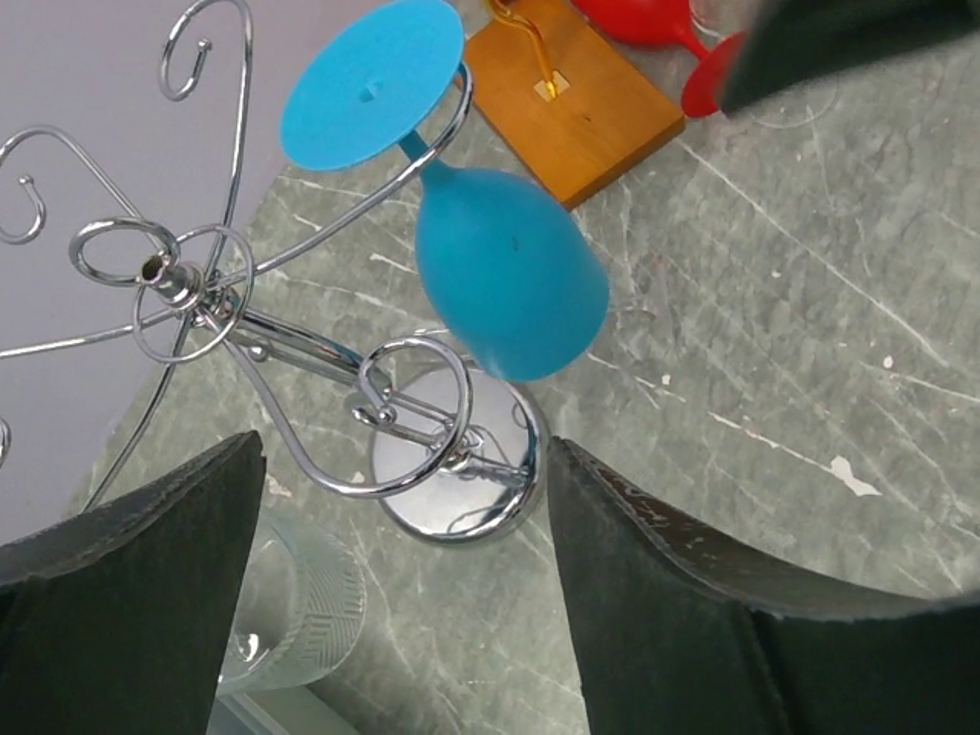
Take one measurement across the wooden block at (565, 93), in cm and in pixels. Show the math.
Real size ≈ 12.0 cm
Opposite edges: (508, 144), (614, 51)
Size in pixels = √((614 − 508)² + (144 − 51)²) = 141 px
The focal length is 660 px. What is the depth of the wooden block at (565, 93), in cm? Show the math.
Depth = focal length × real size / size in pixels = 660 × 12.0 / 141 = 56.2 cm
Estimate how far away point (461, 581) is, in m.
0.501
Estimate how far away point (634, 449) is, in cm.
48.5
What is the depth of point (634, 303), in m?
0.518
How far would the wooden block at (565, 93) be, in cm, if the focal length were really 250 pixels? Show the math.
Depth = focal length × real size / size in pixels = 250 × 12.0 / 141 = 21.3 cm
